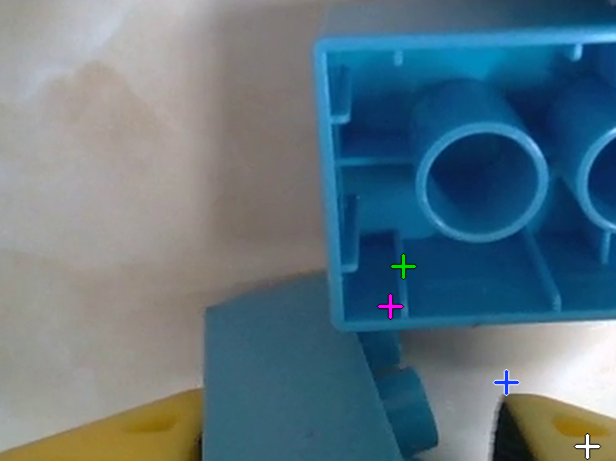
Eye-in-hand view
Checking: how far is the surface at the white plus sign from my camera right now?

0.07 metres

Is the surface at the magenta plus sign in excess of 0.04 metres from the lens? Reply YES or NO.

YES

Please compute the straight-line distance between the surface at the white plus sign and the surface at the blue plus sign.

0.03 metres

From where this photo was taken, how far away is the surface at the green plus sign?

0.08 metres

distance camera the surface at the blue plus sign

0.11 metres

